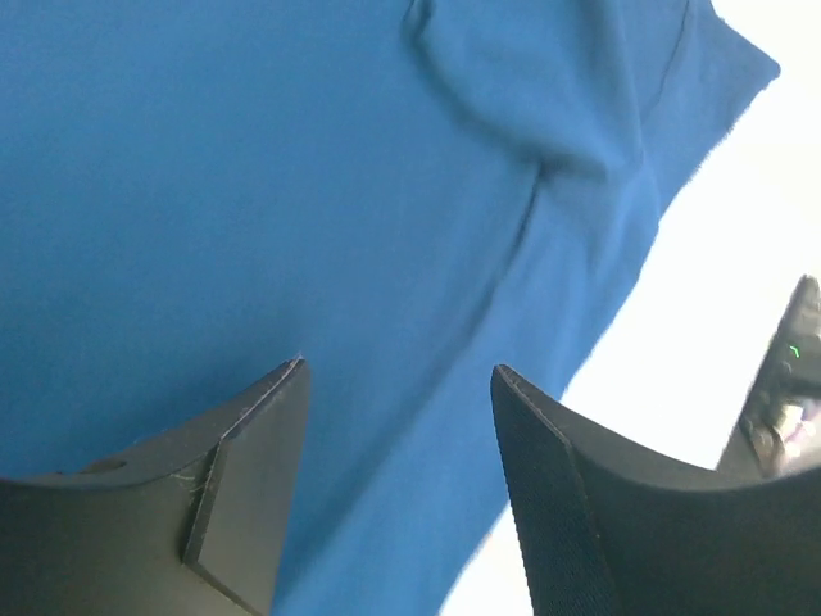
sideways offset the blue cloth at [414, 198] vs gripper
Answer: 7 mm to the right or so.
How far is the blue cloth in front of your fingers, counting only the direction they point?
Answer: Around 93 mm forward.
